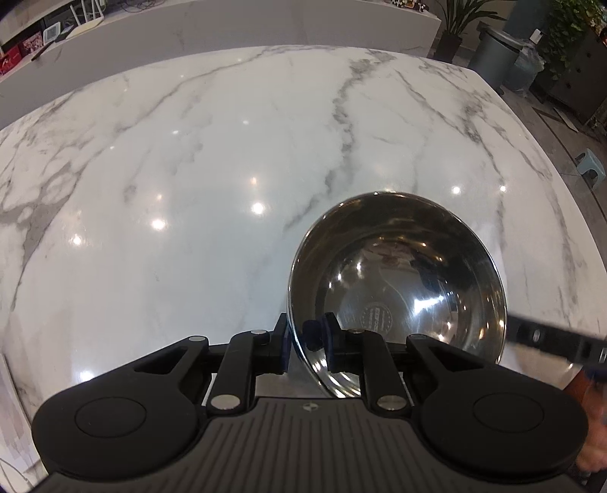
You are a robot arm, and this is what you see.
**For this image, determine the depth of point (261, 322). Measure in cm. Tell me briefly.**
18.4 cm or so.

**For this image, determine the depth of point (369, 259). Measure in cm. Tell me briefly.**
16.9 cm or so.

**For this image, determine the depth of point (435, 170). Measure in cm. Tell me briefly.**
26.9 cm or so.

